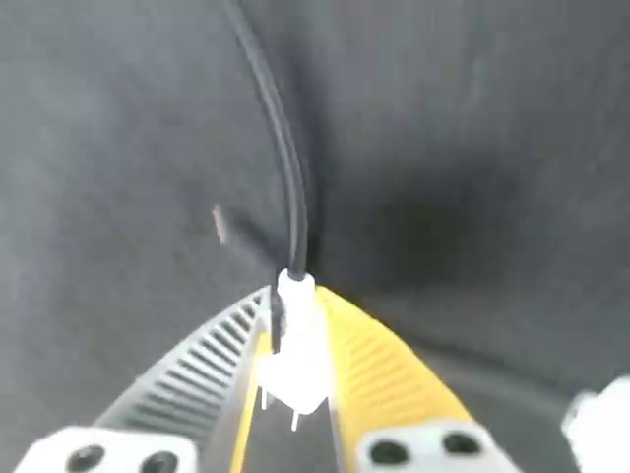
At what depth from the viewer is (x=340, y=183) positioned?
0.109 m

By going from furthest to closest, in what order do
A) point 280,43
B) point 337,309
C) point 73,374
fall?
1. point 73,374
2. point 337,309
3. point 280,43

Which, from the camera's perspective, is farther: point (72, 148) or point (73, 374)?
point (73, 374)

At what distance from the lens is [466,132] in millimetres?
101

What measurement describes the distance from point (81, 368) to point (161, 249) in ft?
0.191

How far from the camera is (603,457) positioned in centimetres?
14.3

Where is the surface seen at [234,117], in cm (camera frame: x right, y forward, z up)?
(-1.6, 10.2, 2.6)

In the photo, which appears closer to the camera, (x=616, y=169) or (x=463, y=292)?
(x=616, y=169)

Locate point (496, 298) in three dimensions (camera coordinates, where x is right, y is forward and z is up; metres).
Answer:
(0.054, 0.126, -0.019)

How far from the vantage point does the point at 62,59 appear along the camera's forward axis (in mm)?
96

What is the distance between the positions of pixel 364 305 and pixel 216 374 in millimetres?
52

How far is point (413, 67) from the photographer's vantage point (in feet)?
0.309

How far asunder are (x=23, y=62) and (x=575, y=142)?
0.124 m

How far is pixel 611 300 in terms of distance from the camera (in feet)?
0.411

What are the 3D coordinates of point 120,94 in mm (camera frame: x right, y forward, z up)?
(-41, 100, 30)

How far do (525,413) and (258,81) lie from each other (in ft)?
0.448

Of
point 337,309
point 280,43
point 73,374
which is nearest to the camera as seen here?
point 280,43

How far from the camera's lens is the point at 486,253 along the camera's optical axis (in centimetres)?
11.9

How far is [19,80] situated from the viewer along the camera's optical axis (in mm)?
99

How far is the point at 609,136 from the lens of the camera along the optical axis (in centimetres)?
10.1

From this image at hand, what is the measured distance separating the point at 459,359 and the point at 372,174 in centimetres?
6.9

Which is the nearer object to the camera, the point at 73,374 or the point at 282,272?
the point at 282,272

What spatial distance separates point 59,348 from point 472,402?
5.31 inches
